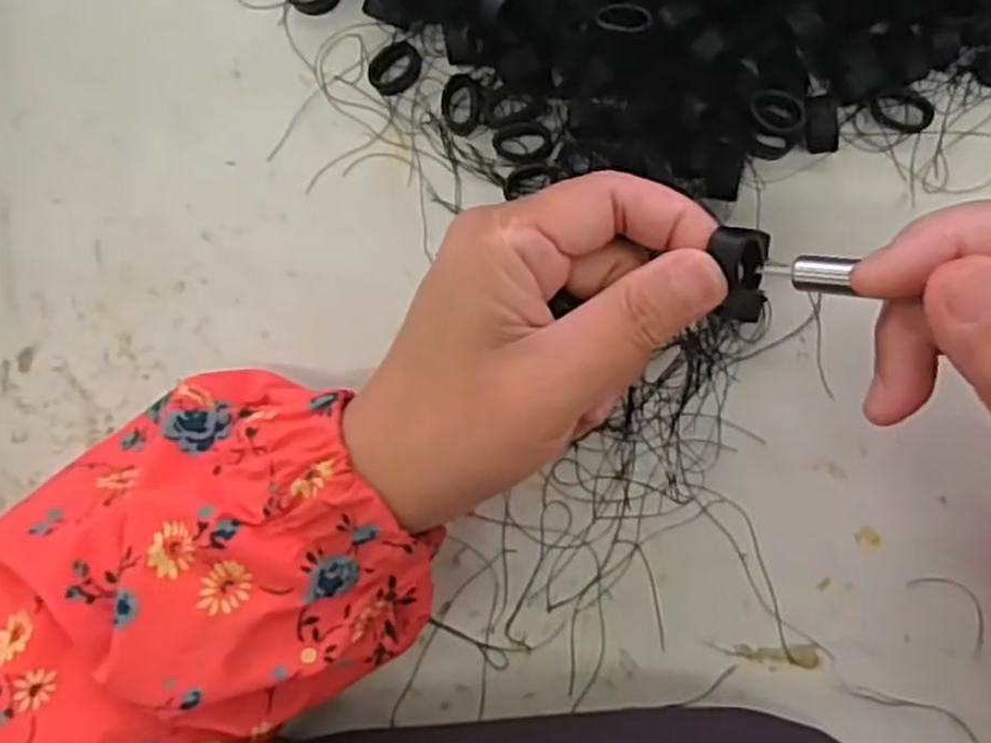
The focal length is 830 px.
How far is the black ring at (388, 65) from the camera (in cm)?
32.2
